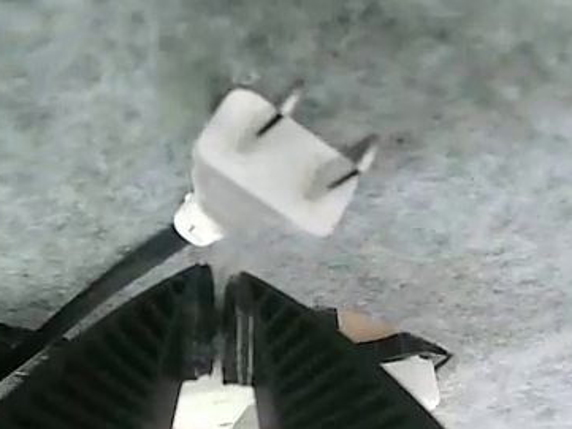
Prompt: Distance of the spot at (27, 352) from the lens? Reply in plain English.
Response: Roughly 7.3 inches from the viewpoint.

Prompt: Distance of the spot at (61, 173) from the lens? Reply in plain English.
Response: Roughly 4.6 inches from the viewpoint.

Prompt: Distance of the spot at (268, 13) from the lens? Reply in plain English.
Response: Roughly 3.5 inches from the viewpoint.

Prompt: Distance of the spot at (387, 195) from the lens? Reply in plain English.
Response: Roughly 5.4 inches from the viewpoint.

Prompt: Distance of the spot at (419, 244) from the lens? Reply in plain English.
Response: Roughly 6.2 inches from the viewpoint.

